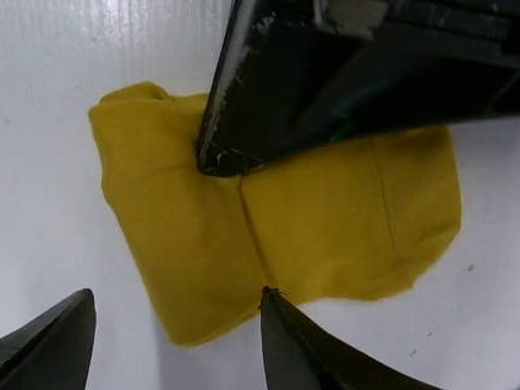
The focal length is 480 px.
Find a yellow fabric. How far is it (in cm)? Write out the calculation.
Location: (349, 219)
Opposite edges: (121, 226), (449, 143)
Size in pixels = √((449 - 121)² + (226 - 143)²) = 338 px
Real size ≈ 11.6 cm
Depth = focal length · real size / size in pixels = 480 · 11.6 / 338 = 16.5 cm
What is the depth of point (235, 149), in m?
0.15
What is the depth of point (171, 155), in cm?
15.6
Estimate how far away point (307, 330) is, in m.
0.11
